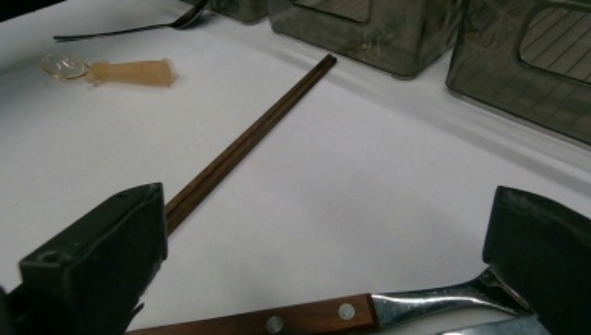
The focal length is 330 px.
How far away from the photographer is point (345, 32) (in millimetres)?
239

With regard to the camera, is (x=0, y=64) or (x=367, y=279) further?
(x=0, y=64)

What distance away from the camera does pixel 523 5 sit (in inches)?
6.10

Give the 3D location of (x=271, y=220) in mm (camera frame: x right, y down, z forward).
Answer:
(-12, 26, 165)

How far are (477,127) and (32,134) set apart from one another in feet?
1.012

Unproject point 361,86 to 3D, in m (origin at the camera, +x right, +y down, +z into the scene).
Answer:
(0.046, -0.056, 0.229)

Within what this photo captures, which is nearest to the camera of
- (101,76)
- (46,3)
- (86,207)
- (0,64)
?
(86,207)

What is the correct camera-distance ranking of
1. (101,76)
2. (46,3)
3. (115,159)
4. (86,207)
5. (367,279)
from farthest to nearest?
1. (46,3)
2. (101,76)
3. (115,159)
4. (86,207)
5. (367,279)

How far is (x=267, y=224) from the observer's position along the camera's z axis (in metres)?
0.163

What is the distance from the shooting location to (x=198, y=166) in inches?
7.77

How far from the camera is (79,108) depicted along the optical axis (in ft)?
0.860

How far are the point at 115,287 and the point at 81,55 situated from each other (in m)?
0.349

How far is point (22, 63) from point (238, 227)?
33.9 centimetres

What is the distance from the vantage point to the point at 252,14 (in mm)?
315

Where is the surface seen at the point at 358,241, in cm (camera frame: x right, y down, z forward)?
(2.9, 3.4, 15.0)

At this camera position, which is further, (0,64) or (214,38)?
(0,64)

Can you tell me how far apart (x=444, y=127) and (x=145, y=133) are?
0.193 m

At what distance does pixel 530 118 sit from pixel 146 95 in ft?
0.856

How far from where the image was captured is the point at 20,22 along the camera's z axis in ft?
1.409

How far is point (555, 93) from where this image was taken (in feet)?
0.546

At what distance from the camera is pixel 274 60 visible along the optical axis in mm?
269

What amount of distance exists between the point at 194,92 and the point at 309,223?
15.3cm

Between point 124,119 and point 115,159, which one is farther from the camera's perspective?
point 124,119
